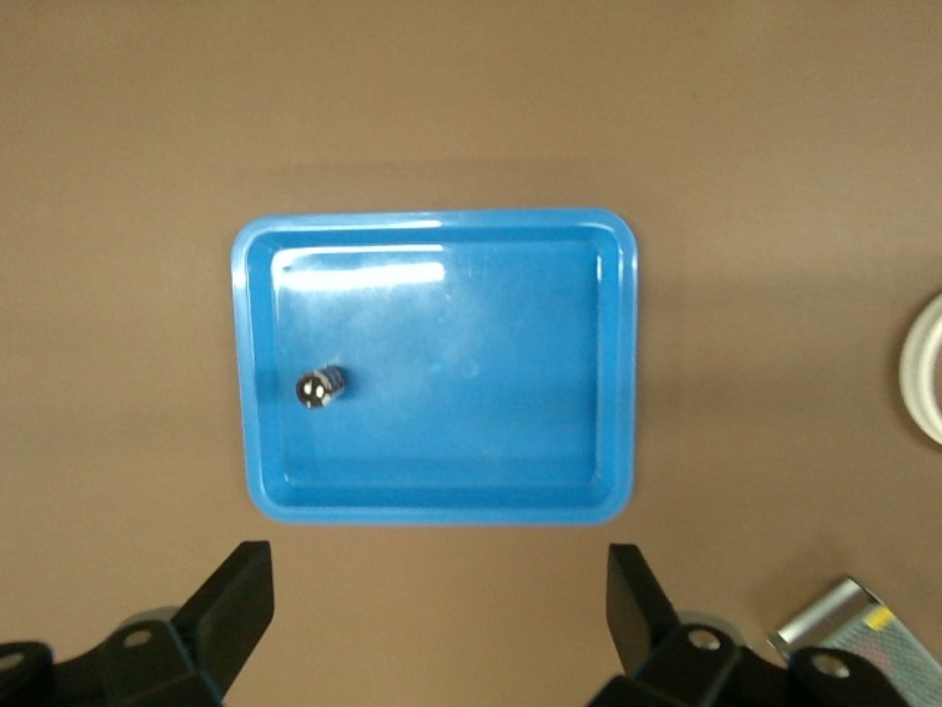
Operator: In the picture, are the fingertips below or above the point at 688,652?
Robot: above
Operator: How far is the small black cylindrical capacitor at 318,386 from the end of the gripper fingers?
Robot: 321 millimeters
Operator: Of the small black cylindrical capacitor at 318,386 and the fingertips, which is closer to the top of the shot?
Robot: the small black cylindrical capacitor at 318,386
